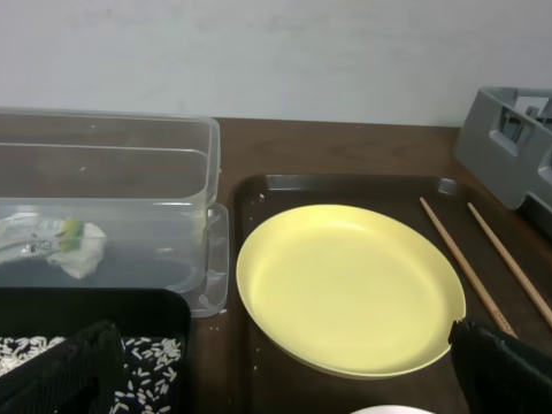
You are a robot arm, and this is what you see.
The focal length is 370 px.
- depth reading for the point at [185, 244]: 34 centimeters
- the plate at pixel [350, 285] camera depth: 32 centimeters
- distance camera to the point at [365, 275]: 33 centimeters
